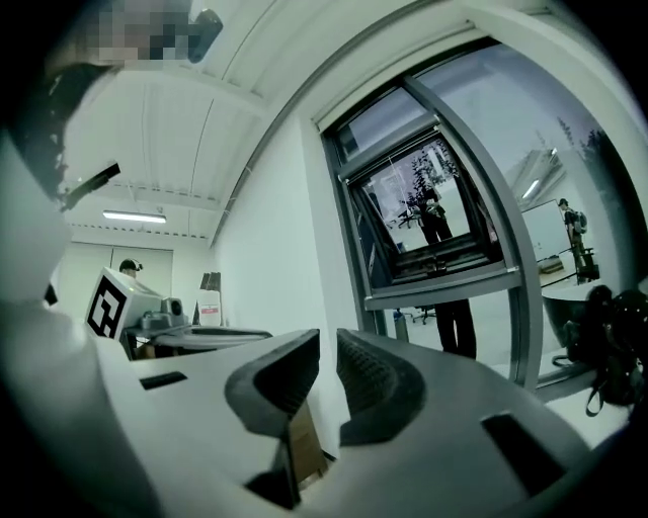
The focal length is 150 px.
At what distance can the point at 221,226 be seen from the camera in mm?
2944

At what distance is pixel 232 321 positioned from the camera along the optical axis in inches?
73.90

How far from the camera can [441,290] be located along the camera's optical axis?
0.547 metres

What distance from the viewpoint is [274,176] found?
3.722 ft

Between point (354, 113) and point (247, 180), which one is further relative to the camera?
point (247, 180)

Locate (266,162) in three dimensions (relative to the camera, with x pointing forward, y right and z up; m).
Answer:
(1.323, -0.561, 0.907)

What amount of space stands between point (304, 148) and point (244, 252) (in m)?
1.181

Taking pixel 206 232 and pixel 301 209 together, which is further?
pixel 206 232

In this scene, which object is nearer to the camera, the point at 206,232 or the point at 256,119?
the point at 256,119

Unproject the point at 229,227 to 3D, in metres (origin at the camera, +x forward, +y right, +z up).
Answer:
(2.290, -1.570, 0.454)

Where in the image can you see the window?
(435, 223)

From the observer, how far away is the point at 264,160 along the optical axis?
1.373 m

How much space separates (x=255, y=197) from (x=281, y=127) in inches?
28.82

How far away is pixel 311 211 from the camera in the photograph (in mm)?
757

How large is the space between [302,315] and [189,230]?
13.690 feet

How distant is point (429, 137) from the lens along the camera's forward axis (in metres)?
0.581

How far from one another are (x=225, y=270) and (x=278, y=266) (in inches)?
75.65

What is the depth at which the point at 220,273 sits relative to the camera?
8.814 ft
